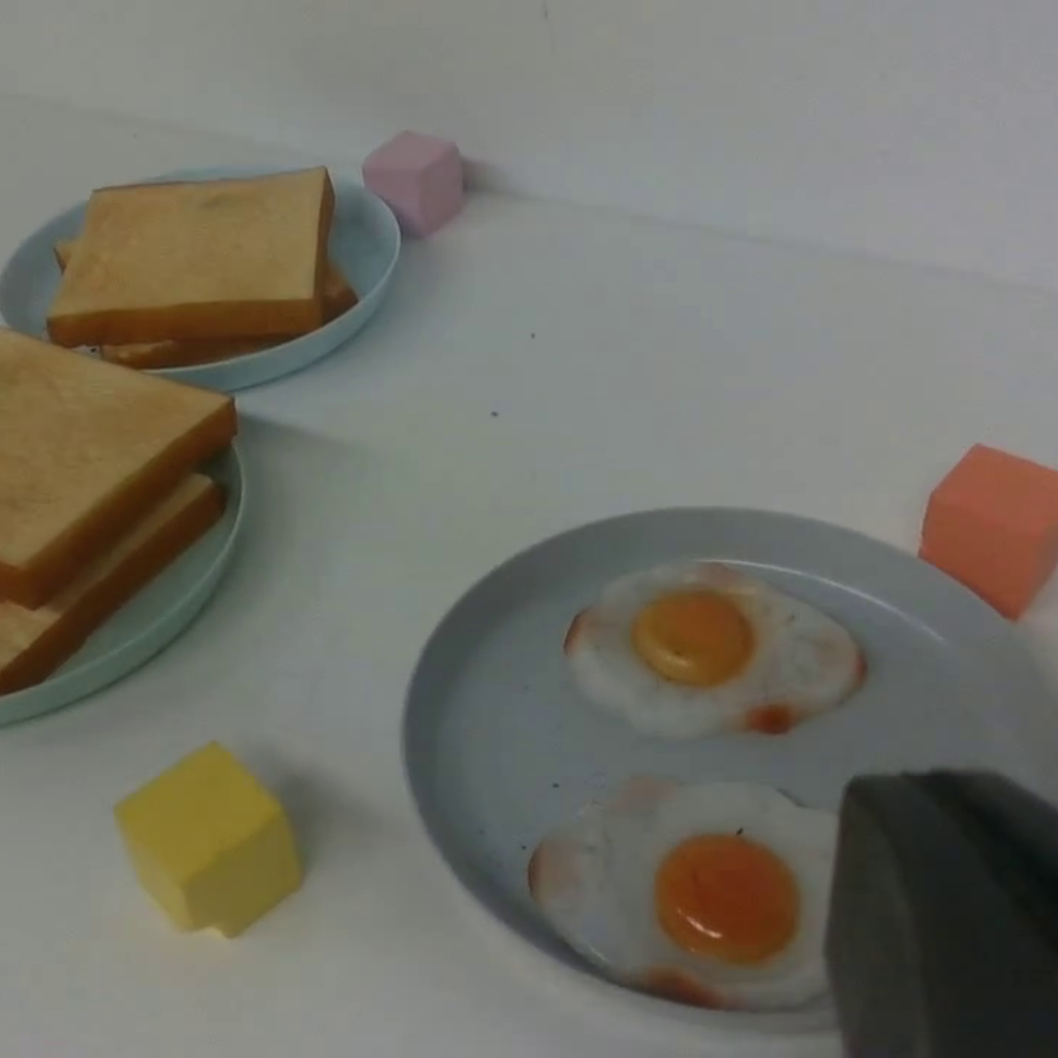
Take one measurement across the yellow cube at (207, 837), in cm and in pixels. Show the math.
True size ≈ 4.8 cm
Edge pixels: (162, 772), (259, 914)
Size in pixels = √((259 − 162)² + (914 − 772)²) = 172 px
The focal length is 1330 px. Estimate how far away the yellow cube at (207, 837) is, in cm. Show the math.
Distance from the camera = focal length × true size ÷ size in pixels = 1330 × 4.8 ÷ 172 = 37.1 cm
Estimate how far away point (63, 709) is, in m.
0.440
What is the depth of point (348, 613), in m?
0.461
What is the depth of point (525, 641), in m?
0.433
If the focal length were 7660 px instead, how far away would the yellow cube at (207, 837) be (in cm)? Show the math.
Distance from the camera = focal length × true size ÷ size in pixels = 7660 × 4.8 ÷ 172 = 213.8 cm
